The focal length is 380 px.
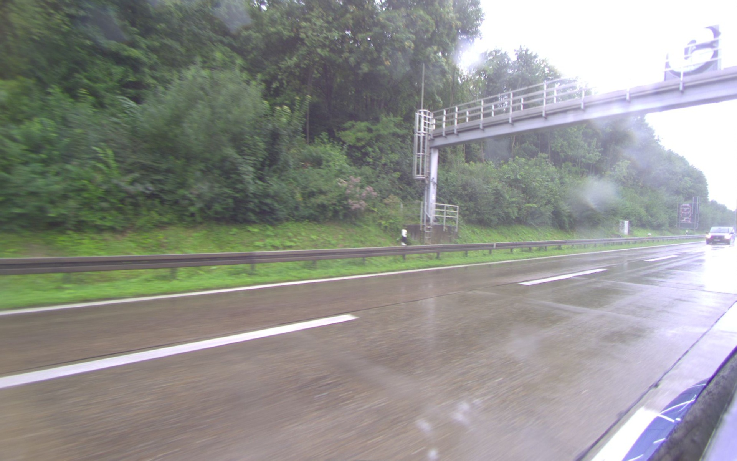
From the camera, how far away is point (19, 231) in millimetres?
10635

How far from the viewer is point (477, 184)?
2573 centimetres

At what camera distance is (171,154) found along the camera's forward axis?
1559 centimetres

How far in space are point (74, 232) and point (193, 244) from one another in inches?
131

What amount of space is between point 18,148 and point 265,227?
7.70 metres

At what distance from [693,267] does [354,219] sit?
13.5 m

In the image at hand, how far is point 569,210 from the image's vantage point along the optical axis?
34.3 metres

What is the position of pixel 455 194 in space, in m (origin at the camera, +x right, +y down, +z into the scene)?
(6.10, -2.04, 25.18)

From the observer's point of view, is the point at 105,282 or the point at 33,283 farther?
the point at 33,283

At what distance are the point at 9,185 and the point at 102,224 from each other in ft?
7.76

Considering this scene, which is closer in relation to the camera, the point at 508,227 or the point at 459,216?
the point at 459,216

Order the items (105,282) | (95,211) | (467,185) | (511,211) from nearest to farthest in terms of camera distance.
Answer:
(105,282) < (95,211) < (467,185) < (511,211)

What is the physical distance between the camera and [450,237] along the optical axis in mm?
21055

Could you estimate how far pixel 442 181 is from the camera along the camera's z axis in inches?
951

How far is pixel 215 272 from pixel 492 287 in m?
7.95

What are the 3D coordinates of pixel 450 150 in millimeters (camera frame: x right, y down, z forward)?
(6306, -5250, 27654)

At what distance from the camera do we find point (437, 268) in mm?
13004

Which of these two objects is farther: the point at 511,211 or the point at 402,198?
the point at 511,211

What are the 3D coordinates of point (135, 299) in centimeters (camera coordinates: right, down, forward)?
(-448, 138, 748)

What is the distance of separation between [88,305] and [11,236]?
5698mm

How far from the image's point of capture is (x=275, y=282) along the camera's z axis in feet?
31.5

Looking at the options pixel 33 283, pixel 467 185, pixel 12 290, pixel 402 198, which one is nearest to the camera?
pixel 12 290

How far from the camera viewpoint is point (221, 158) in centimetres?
1463
